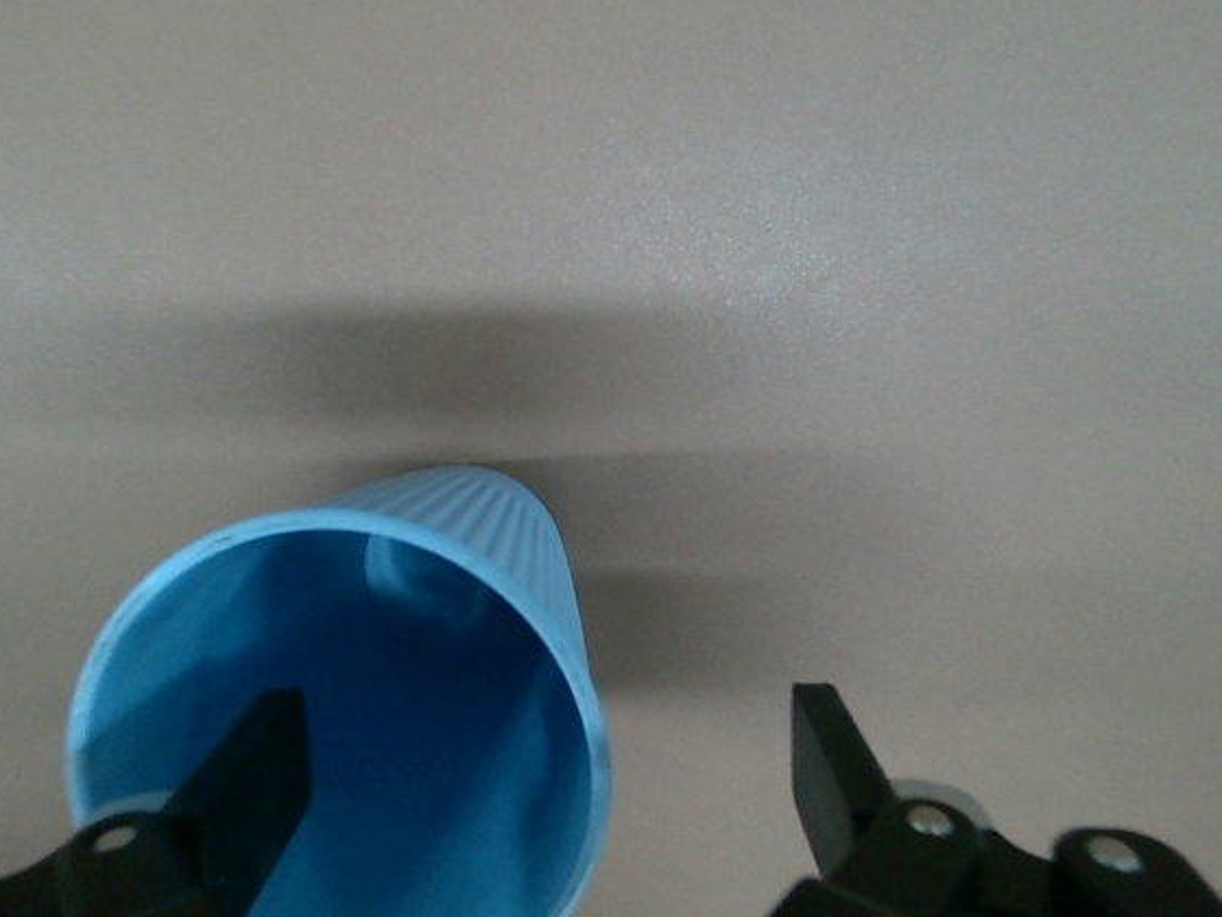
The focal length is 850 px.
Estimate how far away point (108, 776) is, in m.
0.125
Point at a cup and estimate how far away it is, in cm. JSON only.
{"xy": [413, 599], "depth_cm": 22.8}
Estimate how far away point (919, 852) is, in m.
0.098
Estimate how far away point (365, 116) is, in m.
0.216
